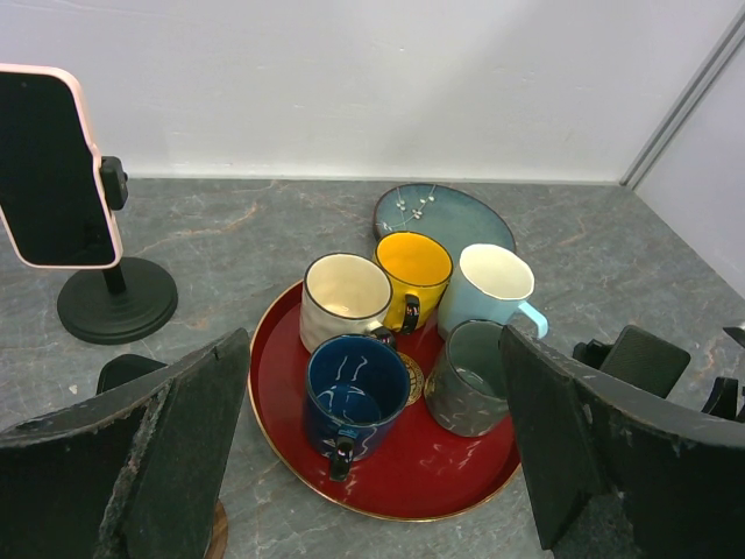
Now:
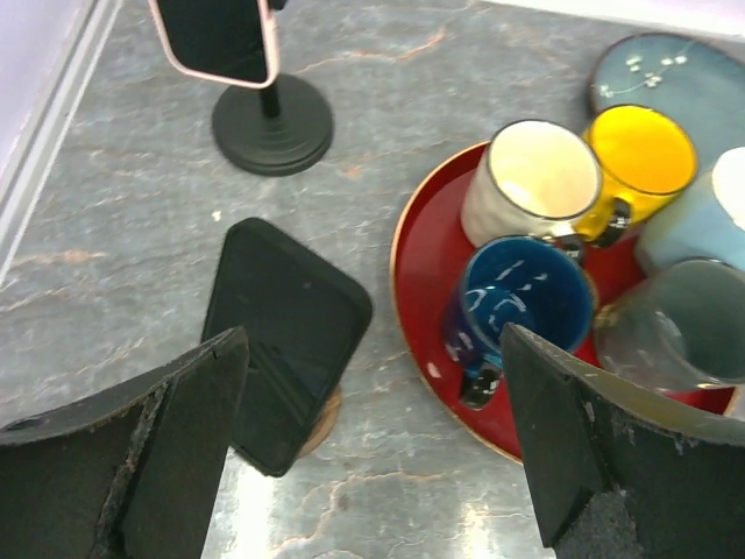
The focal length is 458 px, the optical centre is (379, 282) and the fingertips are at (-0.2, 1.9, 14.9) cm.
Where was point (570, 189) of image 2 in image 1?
[372, 295]
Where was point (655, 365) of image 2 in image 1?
[473, 407]
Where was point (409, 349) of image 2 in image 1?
[281, 458]
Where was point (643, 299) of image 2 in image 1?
[446, 362]
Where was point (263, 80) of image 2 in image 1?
[111, 262]
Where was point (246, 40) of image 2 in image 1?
[91, 233]
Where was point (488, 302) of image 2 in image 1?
[339, 399]
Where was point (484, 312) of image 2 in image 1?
[339, 407]
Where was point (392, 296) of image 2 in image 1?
[256, 417]
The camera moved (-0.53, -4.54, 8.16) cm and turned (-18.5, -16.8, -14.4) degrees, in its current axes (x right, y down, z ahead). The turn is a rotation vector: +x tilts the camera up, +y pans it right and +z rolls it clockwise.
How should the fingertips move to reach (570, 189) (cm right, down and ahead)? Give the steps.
In image 1: (372, 295)
Lens distortion: small
With the camera's turn undone = (372, 295) rotated by (18.5, 16.8, 14.4) degrees = (529, 157)
Disparity in x = 529 - 570 = -41 px
Pixels from centre = 529 - 379 = 150 px
Depth = (focal length * move right - pixels from centre * move ahead) / disparity = (458 * (-0.53) - 150 * 8.16) / (-41) = (-242.74 - 1224) / (-41) = -1466.74 / (-41) = 35.8 cm
Right of the camera ≈ 15.1 cm
Down from the camera ≈ -7.3 cm
Offset = (right, down, depth) - fingertips = (15.1, -7.3, 35.8) - (-0.2, 1.9, 14.9) = (15.3, -9.2, 20.9) cm
If I closed now, would that point be between the fingertips? no
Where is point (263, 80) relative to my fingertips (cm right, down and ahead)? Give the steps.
In image 1: (111, 262)
Lens distortion: small, but there's too little parallax to triangulate reliably
Depth ≈ 30.0 cm
Right of the camera = (x - centre x) * depth / focal length = (263 - 379) * 30.0 / 458 = -7.6 cm
Down from the camera = (y - centre y) * depth / focal length = (80 - 282) * 30.0 / 458 = -13.2 cm
Offset = (right, down, depth) - fingertips = (-7.6, -13.2, 30.0) - (-0.2, 1.9, 14.9) = (-7.4, -15.1, 15.1) cm
If I closed now, would that point be between the fingertips? no
